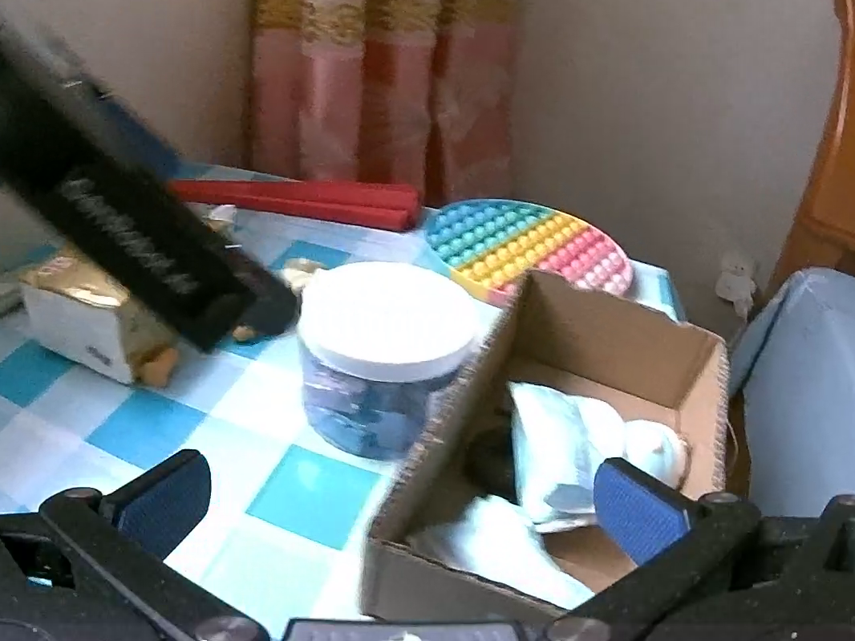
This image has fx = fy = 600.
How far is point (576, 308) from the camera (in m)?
0.360
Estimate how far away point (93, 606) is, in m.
0.060
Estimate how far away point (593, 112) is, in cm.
107.9
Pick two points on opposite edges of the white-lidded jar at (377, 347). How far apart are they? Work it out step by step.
Physical size ≈ 11.4 cm
Edges: (344, 450), (406, 263)
Apparent size = √((406 - 344)² + (450 - 263)²) = 197 px
